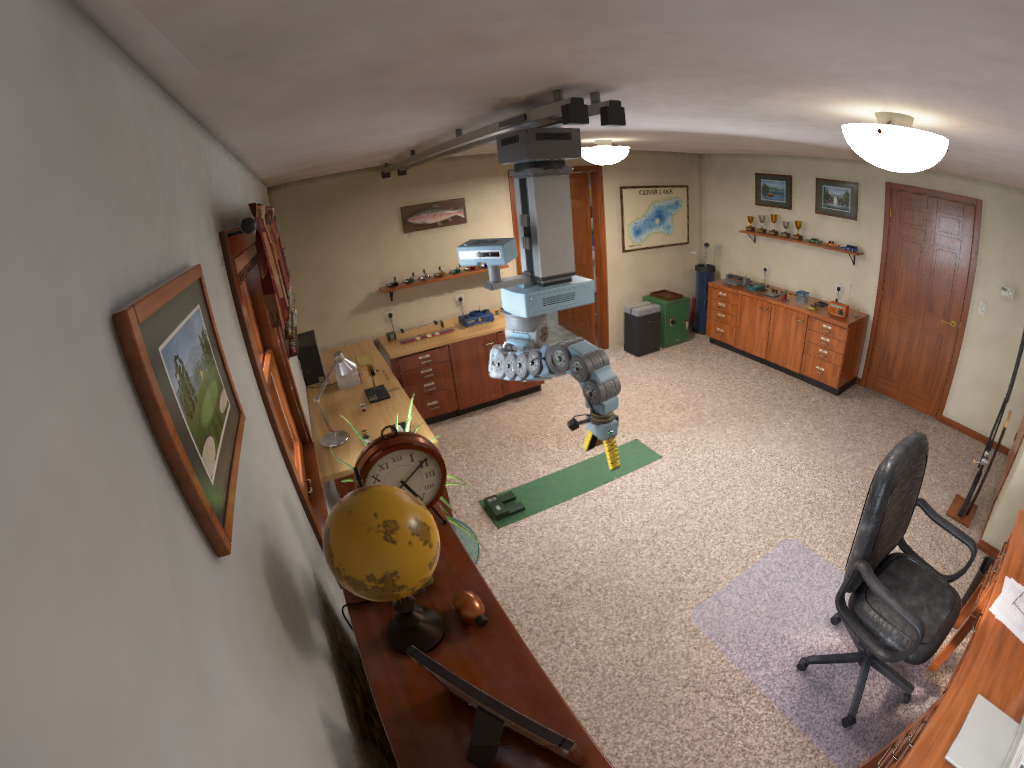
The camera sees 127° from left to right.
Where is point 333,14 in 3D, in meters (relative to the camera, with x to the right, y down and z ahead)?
(-0.237, -0.491, 0.440)

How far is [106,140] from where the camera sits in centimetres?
30.1

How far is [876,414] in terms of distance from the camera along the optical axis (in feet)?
10.952

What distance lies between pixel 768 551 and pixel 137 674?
2831 mm

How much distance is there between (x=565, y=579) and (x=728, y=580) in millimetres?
904

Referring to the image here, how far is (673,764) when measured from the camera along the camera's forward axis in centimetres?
131.5

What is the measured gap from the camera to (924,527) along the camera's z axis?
81.60 inches

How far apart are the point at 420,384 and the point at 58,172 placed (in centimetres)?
358.8

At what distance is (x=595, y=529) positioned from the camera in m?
2.678

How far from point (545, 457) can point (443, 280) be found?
187.9 centimetres

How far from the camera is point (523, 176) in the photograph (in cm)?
150.4

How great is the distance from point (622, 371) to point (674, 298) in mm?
1153

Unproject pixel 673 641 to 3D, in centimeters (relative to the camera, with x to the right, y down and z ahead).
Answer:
(77.6, 123.7, 188.0)

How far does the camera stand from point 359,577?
2.066 feet

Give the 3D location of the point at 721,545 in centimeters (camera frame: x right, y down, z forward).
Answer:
(122.9, 94.7, 239.6)

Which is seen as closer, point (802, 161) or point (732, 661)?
point (732, 661)

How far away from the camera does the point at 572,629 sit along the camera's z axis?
6.684ft

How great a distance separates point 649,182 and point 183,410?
5262 mm

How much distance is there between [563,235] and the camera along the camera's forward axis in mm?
1590

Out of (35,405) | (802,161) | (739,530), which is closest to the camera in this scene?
(35,405)

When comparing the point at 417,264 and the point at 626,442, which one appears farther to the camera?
the point at 417,264

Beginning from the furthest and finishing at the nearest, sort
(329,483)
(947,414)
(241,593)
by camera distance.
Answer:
(947,414), (329,483), (241,593)

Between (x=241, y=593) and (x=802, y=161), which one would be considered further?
(x=802, y=161)
